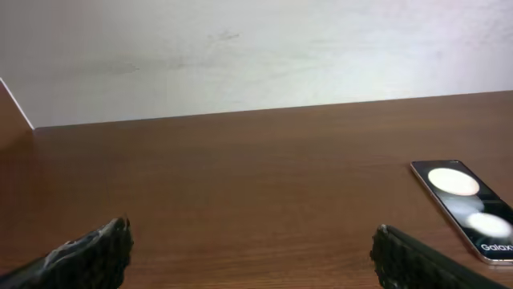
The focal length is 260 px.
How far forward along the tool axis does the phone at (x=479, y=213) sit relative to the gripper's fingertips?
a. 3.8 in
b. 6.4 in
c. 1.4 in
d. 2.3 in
b.
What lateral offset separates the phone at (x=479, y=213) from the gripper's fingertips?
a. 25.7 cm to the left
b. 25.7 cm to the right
b.
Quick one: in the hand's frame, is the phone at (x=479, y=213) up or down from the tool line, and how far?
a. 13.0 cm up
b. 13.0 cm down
b.
